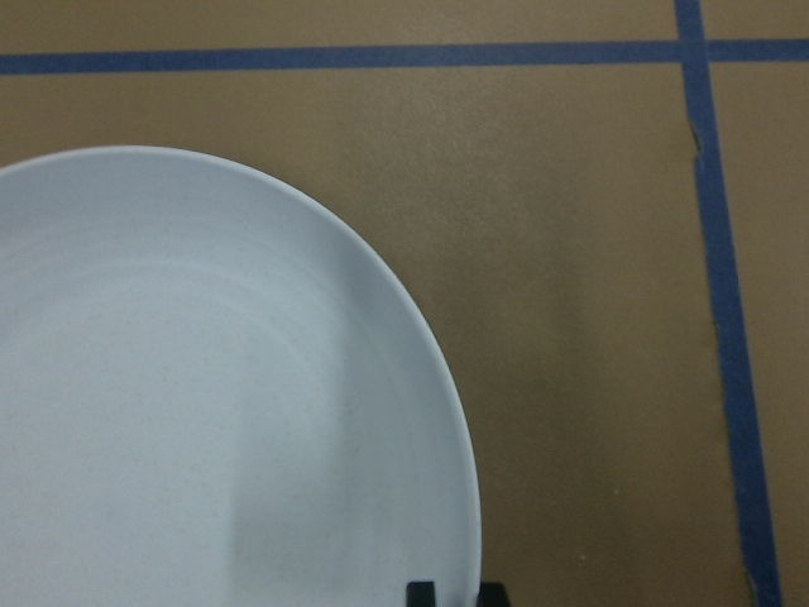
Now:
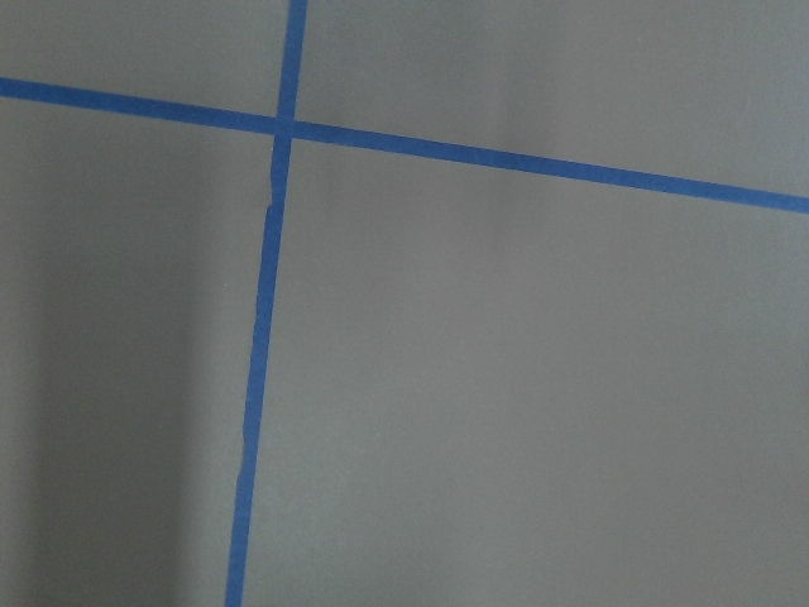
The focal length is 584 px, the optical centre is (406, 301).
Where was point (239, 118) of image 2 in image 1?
[630, 46]
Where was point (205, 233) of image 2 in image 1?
[609, 204]
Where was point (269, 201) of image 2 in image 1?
[701, 147]
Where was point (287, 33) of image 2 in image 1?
out of view
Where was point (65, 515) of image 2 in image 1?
out of view
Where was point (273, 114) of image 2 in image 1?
[676, 36]
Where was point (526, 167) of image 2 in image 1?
out of view
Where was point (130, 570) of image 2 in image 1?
out of view
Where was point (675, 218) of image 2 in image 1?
out of view
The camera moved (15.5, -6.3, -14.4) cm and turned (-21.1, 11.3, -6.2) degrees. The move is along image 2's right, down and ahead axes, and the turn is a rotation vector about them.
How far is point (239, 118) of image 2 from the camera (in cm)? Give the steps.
Match in image 1: (630, 46)
Lens distortion: small
Without the rotation = (630, 46) rotated by (21.1, -11.3, 6.2) degrees = (589, -215)
Parallax in x = 589 − 239 = 350 px
Pixels from centre = 589 − 406 = 183 px
Depth = (focal length × move right − pixels from centre × move ahead) ÷ parallax = (584 × 15.5 − 183 × (-14.4)) ÷ 350 = (9052 − (-2635.2)) ÷ 350 = 11687.2 ÷ 350 = 33.4 cm
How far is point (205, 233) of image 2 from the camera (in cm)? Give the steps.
Match in image 1: (609, 204)
Lens distortion: small
Without the rotation = (609, 204) rotated by (21.1, -11.3, 6.2) degrees = (526, -11)
Parallax in x = 526 − 205 = 321 px
Pixels from centre = 526 − 406 = 120 px
Depth = (focal length × move right − pixels from centre × move ahead) ÷ parallax = (584 × 15.5 − 120 × (-14.4)) ÷ 321 = (9052 − (-1728)) ÷ 321 = 10780 ÷ 321 = 33.6 cm
